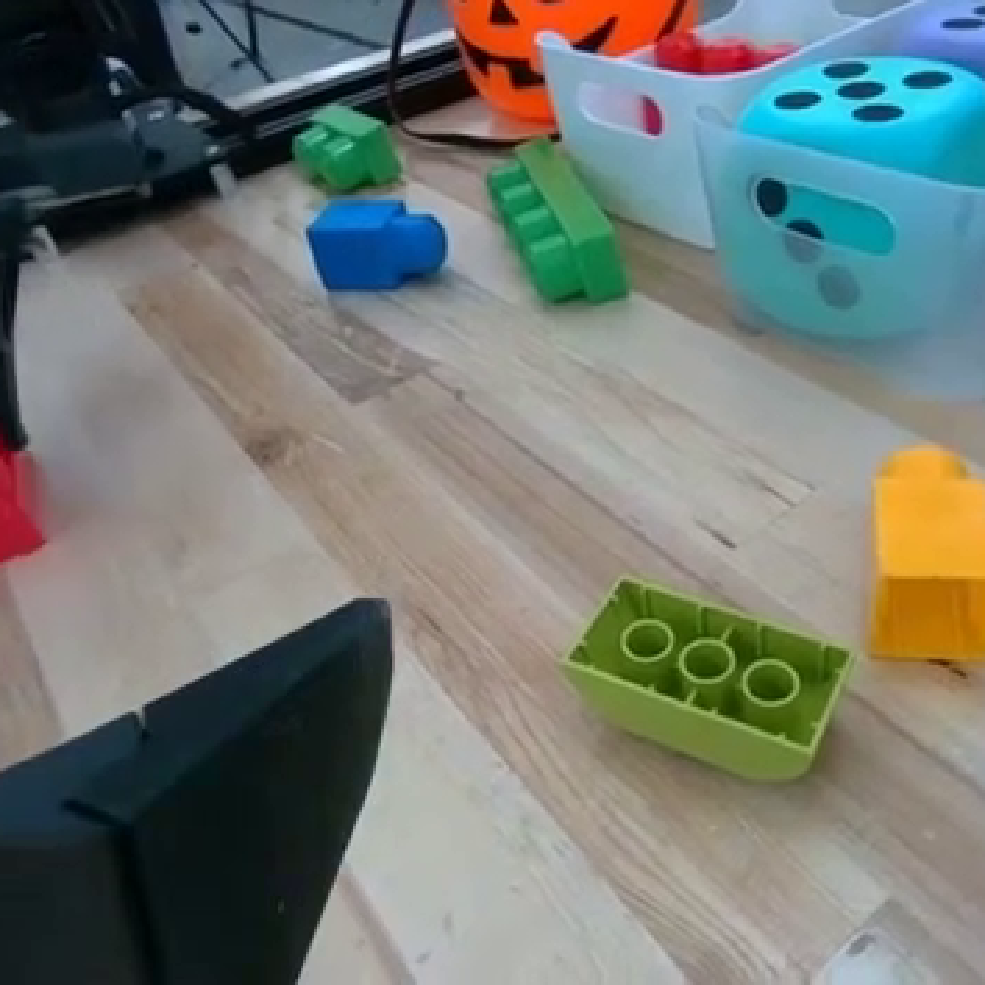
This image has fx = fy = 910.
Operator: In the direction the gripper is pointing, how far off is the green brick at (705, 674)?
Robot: 9.7 cm
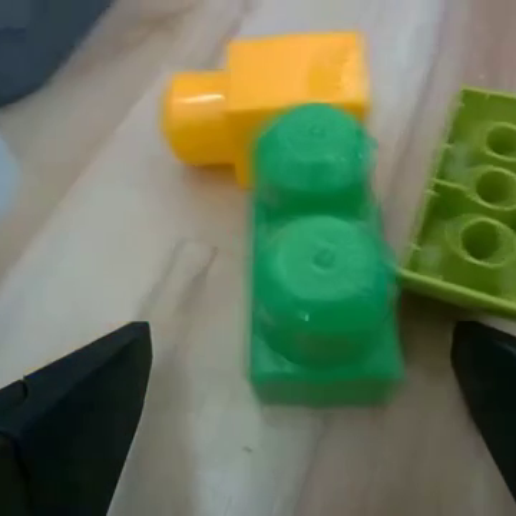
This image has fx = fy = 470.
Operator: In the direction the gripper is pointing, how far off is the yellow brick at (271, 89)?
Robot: 3.3 cm
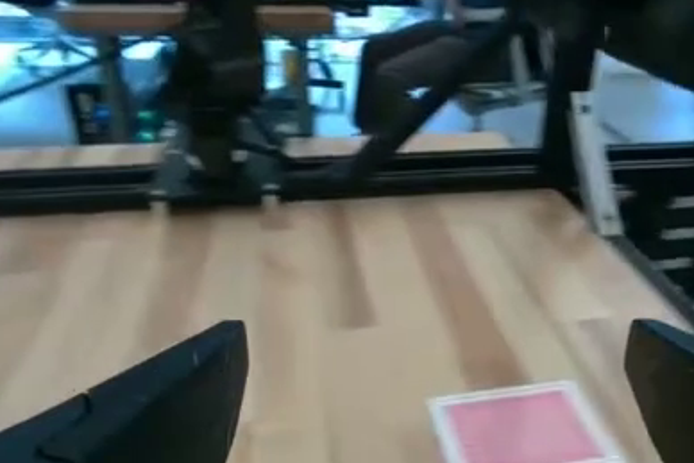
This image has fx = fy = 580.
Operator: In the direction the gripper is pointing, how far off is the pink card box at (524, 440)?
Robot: 16.1 cm
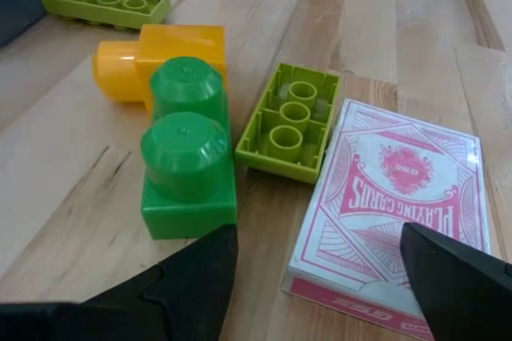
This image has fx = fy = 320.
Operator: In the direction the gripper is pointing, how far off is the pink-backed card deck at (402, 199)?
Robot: 1.0 cm
